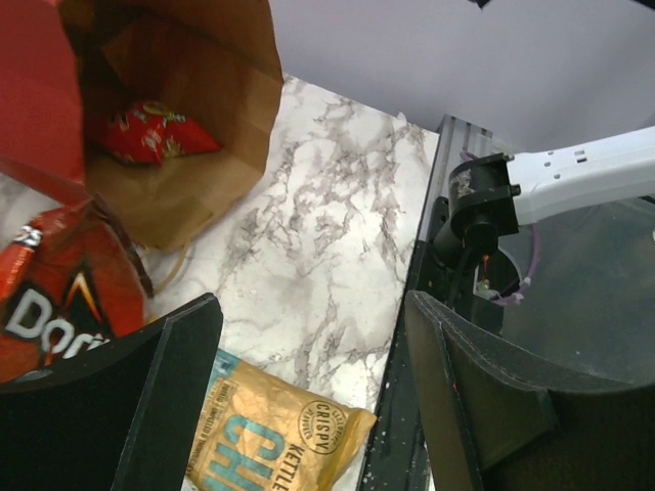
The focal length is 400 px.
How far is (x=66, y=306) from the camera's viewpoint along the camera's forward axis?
0.28 metres

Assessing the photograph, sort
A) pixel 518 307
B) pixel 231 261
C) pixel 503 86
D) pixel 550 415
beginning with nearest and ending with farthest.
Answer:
pixel 550 415, pixel 231 261, pixel 518 307, pixel 503 86

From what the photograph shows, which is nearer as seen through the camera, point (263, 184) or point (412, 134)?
point (263, 184)

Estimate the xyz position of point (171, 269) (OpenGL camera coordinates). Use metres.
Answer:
(-0.175, -0.020, -0.437)

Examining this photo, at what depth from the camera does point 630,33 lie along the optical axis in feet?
1.75

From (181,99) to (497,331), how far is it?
46.0 centimetres

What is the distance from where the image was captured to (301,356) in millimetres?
417

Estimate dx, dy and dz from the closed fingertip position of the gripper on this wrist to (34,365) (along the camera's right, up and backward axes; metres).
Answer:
(-0.187, -0.056, -0.110)

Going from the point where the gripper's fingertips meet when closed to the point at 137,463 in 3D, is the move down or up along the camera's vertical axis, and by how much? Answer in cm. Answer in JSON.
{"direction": "down", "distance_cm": 2.6}

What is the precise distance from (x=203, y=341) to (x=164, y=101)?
1.357ft

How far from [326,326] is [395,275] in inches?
4.57

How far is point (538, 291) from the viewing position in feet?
1.76

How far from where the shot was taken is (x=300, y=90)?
0.67m

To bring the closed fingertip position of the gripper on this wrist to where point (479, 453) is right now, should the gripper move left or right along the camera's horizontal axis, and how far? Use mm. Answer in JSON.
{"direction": "right", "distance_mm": 36}

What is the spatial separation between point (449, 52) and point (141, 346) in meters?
0.67

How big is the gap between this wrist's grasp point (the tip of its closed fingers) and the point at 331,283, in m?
0.33

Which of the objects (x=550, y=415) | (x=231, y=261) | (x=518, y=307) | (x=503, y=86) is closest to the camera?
(x=550, y=415)

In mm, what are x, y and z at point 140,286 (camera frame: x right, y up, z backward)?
(-161, -30, -337)

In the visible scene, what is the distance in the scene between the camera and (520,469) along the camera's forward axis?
65mm

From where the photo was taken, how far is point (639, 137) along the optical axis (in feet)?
1.21

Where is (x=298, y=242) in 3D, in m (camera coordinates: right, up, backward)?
(-0.041, 0.010, -0.495)

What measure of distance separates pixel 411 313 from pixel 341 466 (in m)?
0.26

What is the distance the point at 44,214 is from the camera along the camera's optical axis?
256 millimetres

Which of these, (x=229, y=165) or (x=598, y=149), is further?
(x=229, y=165)

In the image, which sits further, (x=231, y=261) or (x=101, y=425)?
(x=231, y=261)

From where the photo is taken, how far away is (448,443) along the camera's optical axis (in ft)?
0.32

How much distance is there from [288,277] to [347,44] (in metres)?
0.43
